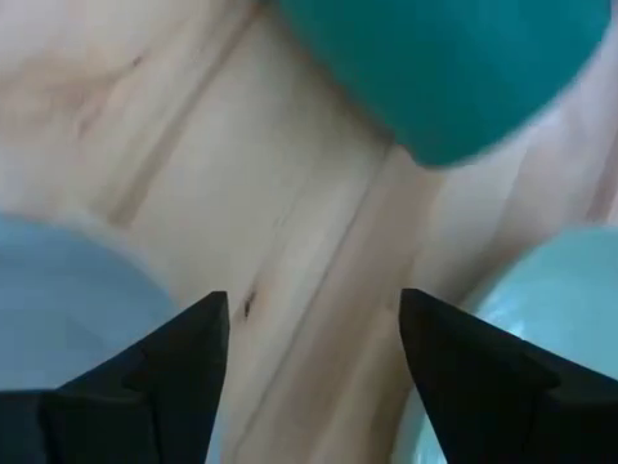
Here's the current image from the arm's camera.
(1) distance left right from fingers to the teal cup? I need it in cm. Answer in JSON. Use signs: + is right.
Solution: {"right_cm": 4.4}
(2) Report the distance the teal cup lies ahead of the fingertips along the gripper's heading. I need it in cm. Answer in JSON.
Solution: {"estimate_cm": 3.9}
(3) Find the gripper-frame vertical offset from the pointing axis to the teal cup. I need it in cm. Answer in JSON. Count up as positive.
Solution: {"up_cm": 6.1}
